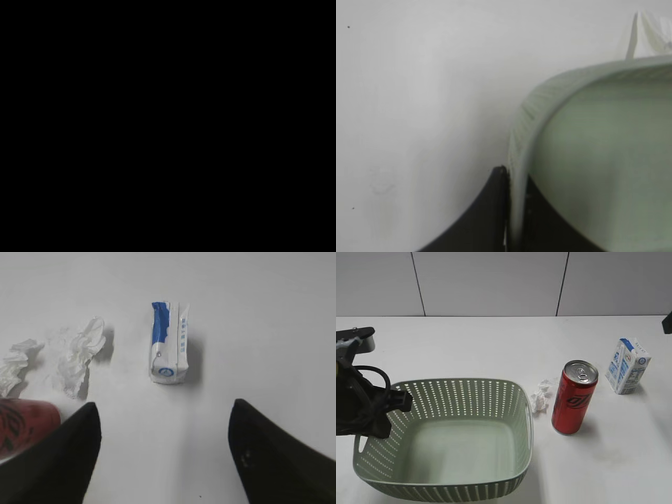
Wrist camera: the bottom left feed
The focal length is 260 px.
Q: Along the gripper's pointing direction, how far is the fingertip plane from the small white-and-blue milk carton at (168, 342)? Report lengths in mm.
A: Roughly 116 mm.
